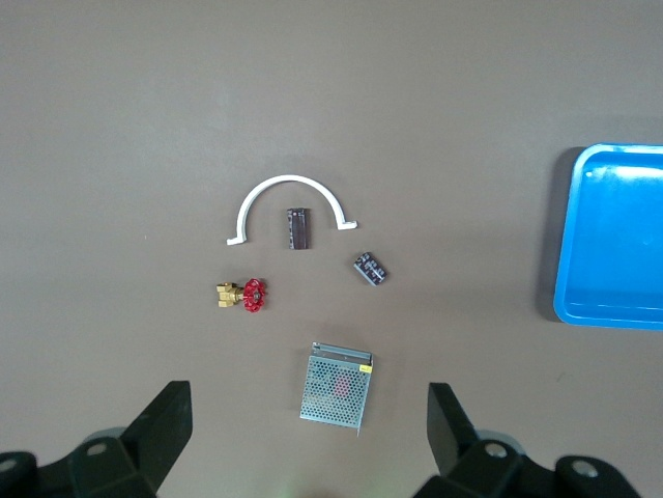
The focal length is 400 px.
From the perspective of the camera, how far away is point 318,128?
601mm

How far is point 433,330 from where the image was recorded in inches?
25.30

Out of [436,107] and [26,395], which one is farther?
[26,395]

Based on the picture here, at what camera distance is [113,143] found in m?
0.625

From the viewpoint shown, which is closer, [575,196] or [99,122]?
[575,196]

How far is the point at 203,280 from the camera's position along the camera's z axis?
65.4 centimetres

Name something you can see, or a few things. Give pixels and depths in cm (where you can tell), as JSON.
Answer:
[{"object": "capacitor", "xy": [298, 229], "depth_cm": 60.3}, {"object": "white half-ring", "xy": [291, 178]}]

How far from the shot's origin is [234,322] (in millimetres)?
662

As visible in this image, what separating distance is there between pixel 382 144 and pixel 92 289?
0.532 meters

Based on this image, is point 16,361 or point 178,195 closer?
point 178,195

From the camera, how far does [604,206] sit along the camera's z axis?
592 millimetres

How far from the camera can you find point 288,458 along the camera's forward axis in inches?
27.51

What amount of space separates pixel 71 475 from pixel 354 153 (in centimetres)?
55.5

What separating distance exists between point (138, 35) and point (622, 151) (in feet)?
2.350

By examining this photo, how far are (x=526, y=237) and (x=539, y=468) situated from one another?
56.1cm

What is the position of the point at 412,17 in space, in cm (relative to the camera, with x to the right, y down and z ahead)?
(11.1, -33.6, 56.7)

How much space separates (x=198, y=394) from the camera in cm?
68.9

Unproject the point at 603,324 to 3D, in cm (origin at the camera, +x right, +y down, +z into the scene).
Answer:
(39.9, 10.5, 59.1)
